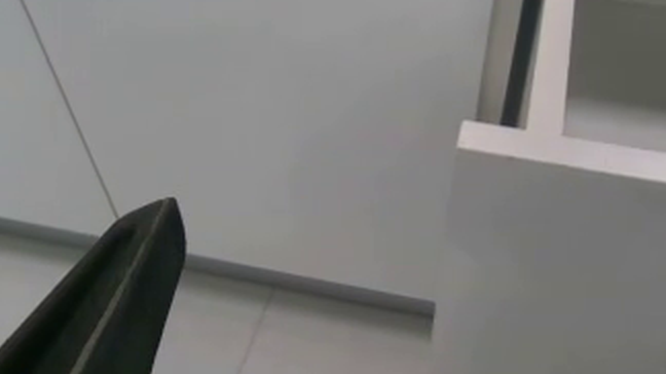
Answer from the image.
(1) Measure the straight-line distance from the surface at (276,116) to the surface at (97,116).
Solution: ~18.2 cm
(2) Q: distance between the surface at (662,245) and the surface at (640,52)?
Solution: ~38.6 cm
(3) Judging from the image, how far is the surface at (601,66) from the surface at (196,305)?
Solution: ~56.9 cm
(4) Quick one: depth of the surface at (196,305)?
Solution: ~88.1 cm
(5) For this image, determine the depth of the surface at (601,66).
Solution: ~58.7 cm
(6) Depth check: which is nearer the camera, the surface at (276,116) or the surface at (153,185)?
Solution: The surface at (276,116)
